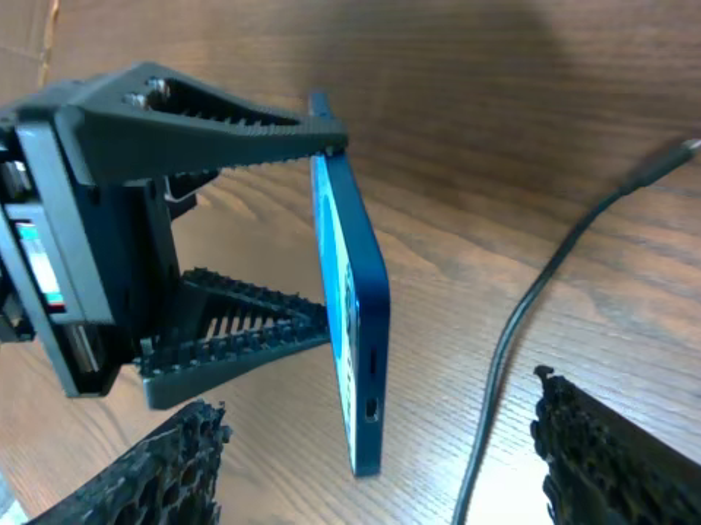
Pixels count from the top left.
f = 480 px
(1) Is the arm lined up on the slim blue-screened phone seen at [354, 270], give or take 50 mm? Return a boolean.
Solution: True
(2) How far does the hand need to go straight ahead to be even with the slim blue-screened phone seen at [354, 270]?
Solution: 16 mm.
